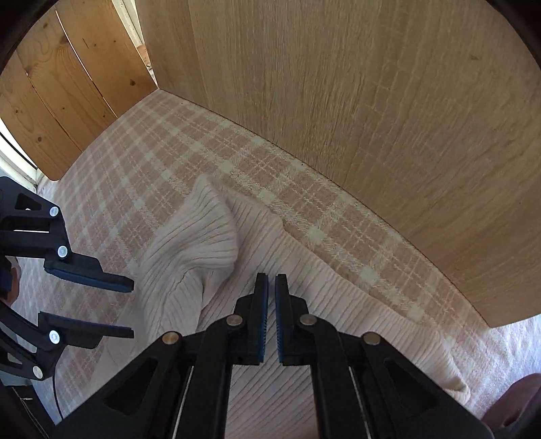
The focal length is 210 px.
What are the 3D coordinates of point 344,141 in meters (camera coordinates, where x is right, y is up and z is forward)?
(0.049, 0.057, 0.127)

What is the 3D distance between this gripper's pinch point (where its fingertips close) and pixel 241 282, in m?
0.020

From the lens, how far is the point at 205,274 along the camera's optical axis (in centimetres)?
13.0

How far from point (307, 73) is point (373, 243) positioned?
0.126 meters

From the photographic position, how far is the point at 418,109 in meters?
0.073

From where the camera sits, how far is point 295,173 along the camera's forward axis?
16.5 centimetres

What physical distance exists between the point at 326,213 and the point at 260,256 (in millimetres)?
59

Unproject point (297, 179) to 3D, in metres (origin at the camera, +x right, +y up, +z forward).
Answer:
(0.021, 0.037, 0.163)

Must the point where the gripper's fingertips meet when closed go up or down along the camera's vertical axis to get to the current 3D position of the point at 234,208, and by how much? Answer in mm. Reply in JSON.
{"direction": "up", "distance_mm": 49}

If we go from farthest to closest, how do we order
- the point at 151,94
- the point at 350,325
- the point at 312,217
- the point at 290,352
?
the point at 151,94, the point at 312,217, the point at 350,325, the point at 290,352

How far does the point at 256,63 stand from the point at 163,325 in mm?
205

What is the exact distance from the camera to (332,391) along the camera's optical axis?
0.140 ft

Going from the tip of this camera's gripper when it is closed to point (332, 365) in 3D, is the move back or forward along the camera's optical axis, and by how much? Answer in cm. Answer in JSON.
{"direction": "back", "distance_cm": 7.6}

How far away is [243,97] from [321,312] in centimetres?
18.2

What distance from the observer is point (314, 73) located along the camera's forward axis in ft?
0.332

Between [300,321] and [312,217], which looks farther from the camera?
[312,217]

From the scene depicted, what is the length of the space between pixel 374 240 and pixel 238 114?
164 millimetres

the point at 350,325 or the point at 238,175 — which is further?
the point at 238,175

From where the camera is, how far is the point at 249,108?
0.164 m

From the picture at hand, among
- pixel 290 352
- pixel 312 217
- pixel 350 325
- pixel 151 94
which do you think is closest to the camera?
pixel 290 352

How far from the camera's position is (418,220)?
0.119 meters

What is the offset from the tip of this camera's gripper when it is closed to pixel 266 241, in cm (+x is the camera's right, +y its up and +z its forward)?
(-0.4, 2.6, 0.6)

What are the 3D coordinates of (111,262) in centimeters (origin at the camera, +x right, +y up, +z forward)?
(-14.6, -3.5, 14.6)

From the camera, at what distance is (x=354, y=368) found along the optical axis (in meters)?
0.061

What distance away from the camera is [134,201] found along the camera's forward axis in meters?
0.167

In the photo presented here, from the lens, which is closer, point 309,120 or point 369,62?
point 369,62

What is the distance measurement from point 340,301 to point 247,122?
0.169 metres
